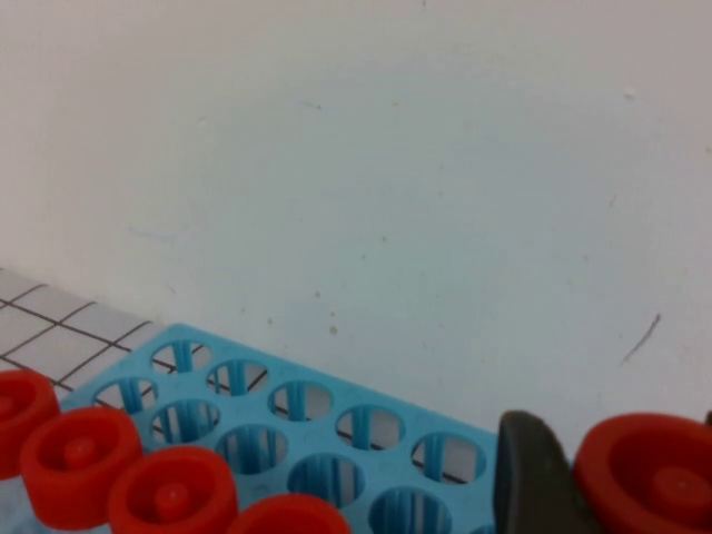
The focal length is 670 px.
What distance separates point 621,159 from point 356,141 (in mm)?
109

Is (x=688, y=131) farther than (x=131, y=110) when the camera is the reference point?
No

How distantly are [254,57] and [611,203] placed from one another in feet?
0.542

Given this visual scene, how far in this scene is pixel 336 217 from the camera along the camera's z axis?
31.7cm

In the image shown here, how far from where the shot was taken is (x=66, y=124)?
15.04 inches

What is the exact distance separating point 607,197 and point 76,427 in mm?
201

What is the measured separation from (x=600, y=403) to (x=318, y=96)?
18.0cm

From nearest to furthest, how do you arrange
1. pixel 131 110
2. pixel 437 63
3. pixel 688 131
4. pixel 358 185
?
pixel 688 131, pixel 437 63, pixel 358 185, pixel 131 110

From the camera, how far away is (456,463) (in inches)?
10.72

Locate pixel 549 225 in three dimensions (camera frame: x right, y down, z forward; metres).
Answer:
(0.080, -0.020, 0.268)

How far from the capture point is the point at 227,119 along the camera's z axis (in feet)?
1.066

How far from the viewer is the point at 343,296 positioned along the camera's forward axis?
0.335m

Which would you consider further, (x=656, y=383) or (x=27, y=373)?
(x=656, y=383)

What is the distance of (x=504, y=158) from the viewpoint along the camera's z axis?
0.266m

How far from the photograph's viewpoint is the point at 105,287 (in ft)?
1.408

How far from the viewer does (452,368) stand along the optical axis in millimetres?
319

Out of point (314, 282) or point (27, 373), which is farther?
point (314, 282)

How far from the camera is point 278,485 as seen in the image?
22.6 cm

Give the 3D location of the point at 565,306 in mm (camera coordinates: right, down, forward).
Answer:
(90, 13, 279)

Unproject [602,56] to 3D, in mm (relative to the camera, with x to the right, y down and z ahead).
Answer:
(88, -76, 234)

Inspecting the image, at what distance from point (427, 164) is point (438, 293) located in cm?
6.0

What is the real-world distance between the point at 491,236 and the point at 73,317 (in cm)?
27.7

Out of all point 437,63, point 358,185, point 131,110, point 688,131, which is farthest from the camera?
point 131,110
